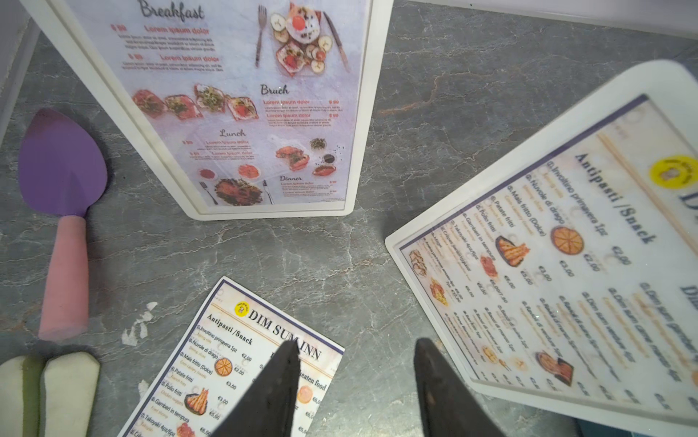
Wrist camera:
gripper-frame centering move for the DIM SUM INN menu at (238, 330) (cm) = left 10.8, then down 10.9
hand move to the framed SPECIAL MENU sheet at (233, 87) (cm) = left 7.1, then up 8.6, then forward 10.3
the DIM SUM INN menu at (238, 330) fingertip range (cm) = 18.4
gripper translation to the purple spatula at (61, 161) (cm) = left 29.0, then up 2.3, then forward 17.9
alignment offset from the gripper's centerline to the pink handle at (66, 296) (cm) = left 23.0, then down 5.6
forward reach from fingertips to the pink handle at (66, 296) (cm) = 8.6
